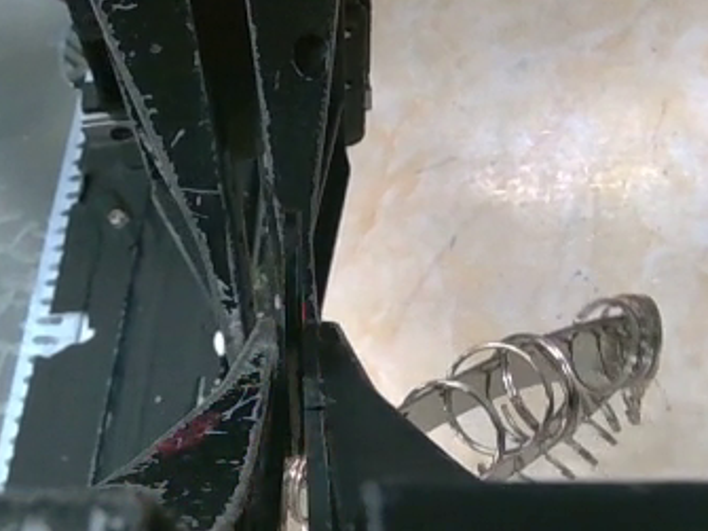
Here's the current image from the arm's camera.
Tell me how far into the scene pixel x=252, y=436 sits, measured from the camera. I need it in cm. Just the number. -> 9.2
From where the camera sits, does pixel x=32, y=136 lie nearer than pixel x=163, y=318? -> no
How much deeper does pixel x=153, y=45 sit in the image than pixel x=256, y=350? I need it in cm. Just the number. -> 3.7
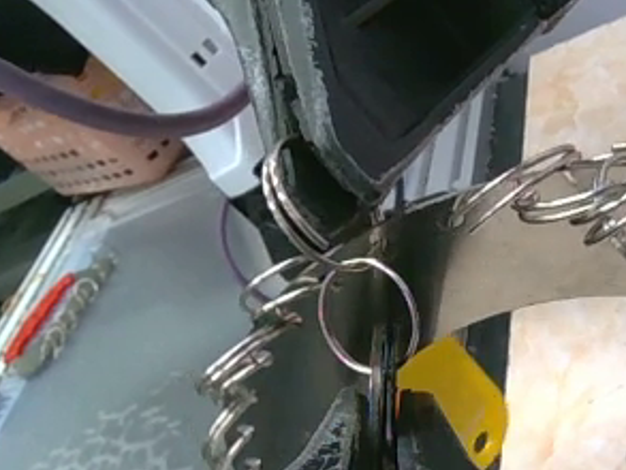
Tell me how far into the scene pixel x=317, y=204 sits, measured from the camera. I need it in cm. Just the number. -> 12.7
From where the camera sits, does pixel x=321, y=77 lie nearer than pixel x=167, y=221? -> yes
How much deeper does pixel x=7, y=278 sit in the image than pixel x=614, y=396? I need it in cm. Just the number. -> 302.5
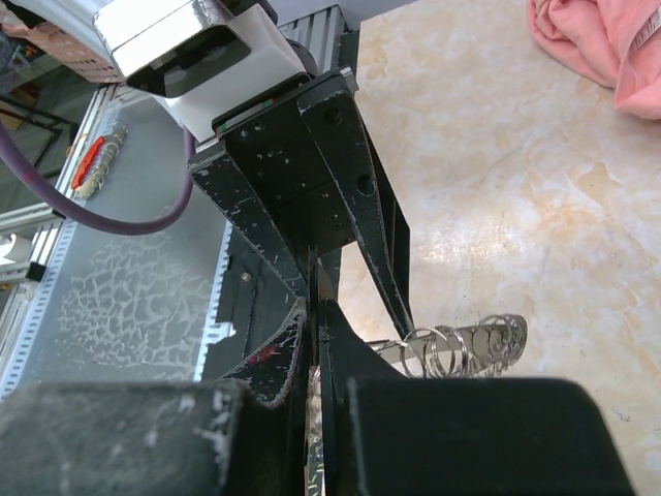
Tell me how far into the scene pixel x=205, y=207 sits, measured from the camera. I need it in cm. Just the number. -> 56.2
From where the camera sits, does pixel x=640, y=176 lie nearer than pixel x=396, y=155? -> yes
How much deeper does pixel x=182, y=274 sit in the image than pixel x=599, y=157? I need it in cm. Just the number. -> 17.0
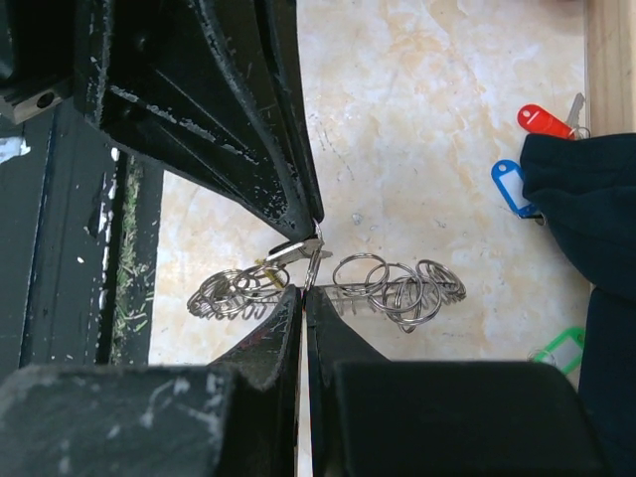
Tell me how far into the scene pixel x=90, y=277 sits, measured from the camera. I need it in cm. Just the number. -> 31.9
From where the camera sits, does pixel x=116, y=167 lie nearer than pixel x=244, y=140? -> no
